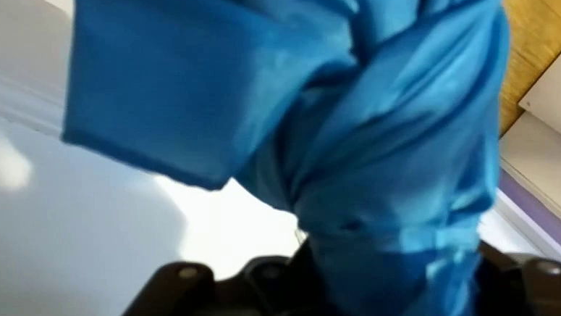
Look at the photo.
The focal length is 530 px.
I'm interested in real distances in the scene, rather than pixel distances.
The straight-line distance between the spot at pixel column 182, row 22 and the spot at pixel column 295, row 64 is 2.2cm.
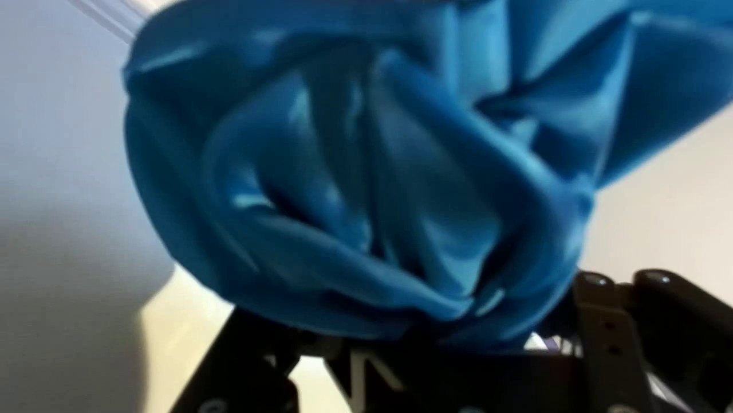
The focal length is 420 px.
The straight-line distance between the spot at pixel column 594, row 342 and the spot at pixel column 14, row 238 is 16.0cm.
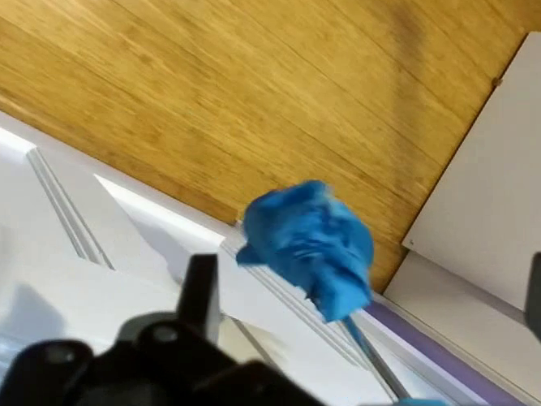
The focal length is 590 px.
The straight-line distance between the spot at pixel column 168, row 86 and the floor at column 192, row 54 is 8.5cm.
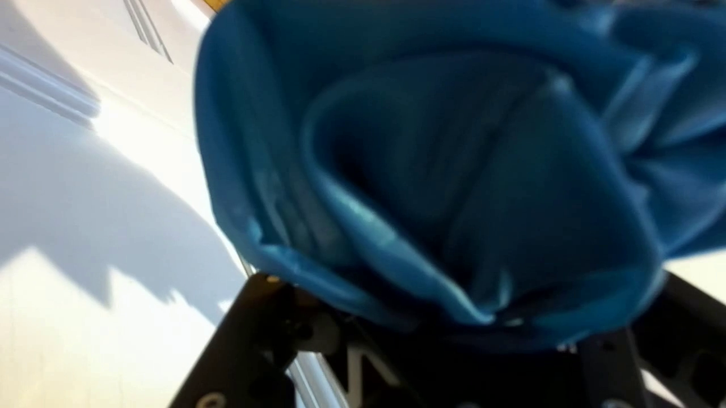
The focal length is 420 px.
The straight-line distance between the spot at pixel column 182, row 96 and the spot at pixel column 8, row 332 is 33.8cm.
